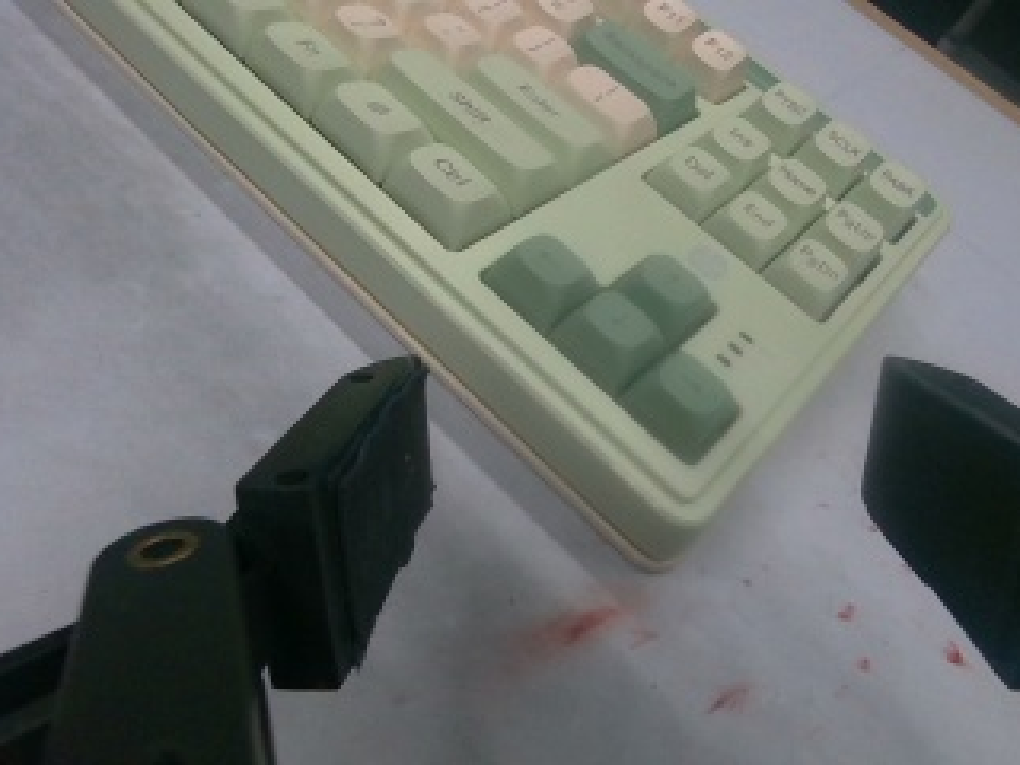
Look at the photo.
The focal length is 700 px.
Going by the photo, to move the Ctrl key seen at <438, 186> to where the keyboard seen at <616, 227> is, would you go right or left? Right.
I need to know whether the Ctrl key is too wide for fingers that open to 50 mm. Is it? No.
